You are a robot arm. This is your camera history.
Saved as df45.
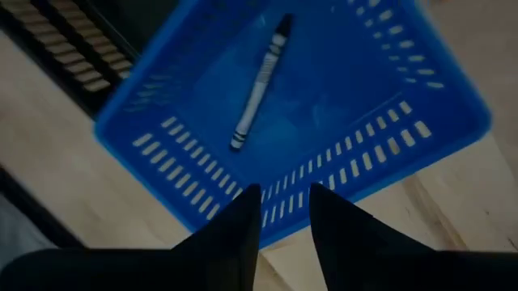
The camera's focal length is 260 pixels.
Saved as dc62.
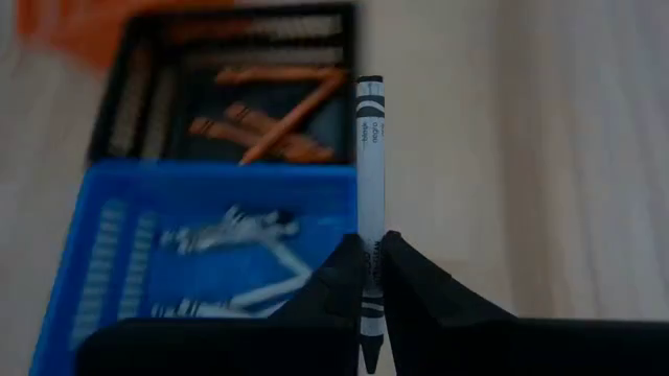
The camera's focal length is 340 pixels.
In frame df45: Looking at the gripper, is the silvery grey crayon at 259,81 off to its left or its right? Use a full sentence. To grasp the silvery grey crayon at 259,81, the jaws have to slide left.
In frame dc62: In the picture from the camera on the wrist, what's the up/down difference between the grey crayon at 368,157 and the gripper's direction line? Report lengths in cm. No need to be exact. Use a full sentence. According to the wrist camera, the grey crayon at 368,157 sits relative to the claw's center line at 3 centimetres up.
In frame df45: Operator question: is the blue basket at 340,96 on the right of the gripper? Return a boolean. True
